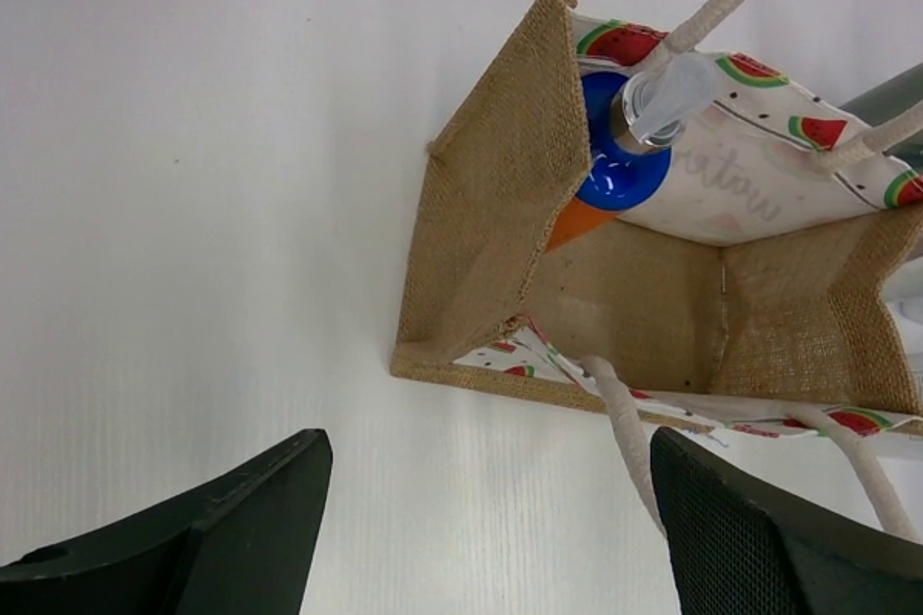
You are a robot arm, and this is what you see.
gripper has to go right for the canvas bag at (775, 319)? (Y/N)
Y
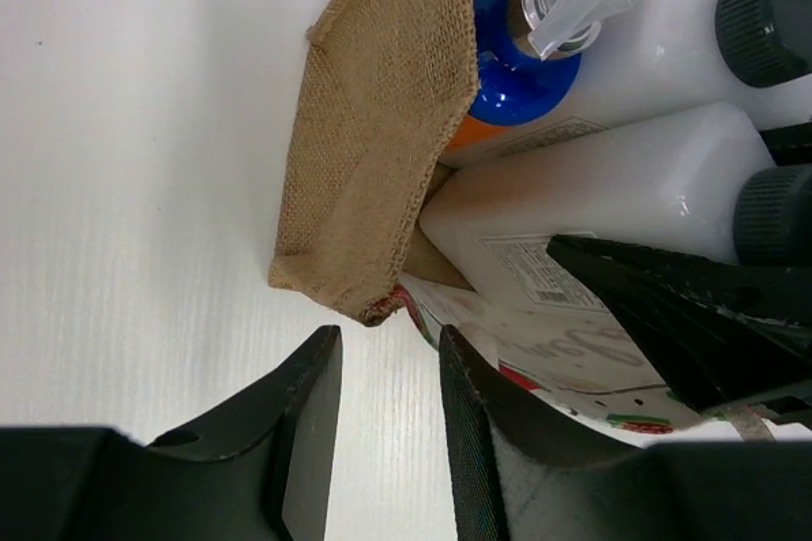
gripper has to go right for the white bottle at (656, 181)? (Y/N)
Y
